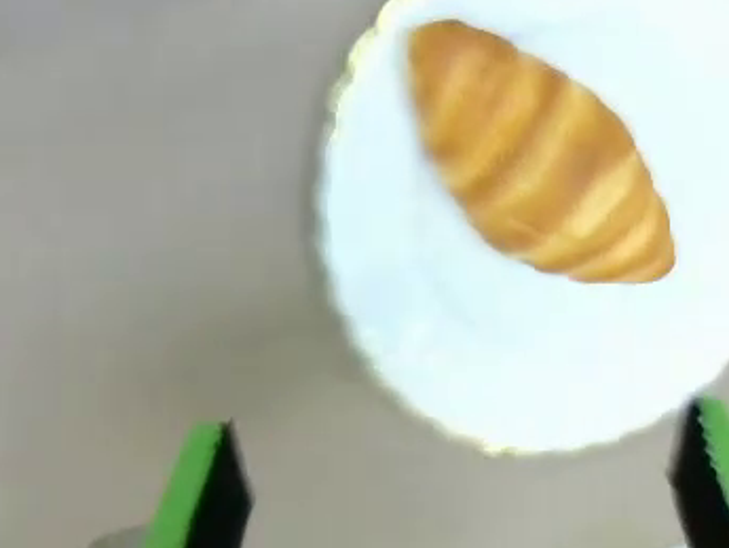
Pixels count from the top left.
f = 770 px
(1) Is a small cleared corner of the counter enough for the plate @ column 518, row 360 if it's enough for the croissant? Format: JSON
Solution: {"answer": "no"}
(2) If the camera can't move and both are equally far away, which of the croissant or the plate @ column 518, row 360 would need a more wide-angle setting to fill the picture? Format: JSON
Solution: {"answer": "the plate"}
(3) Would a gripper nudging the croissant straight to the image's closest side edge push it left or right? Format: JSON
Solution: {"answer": "right"}
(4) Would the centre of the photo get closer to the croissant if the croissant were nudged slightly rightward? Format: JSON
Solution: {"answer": "no"}
